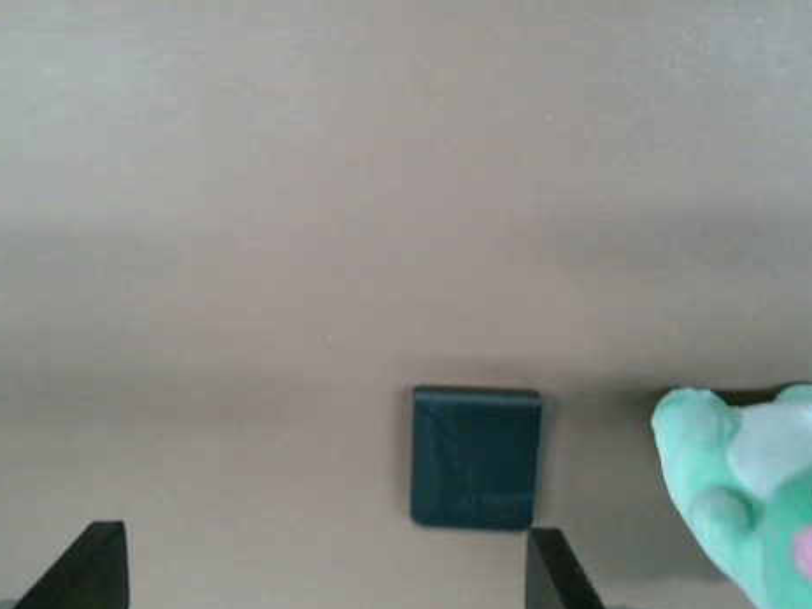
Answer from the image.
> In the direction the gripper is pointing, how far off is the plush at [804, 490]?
84 mm in the pointing direction.
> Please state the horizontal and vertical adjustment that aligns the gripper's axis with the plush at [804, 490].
It's 171 mm to the right and 23 mm down in the gripper's frame.
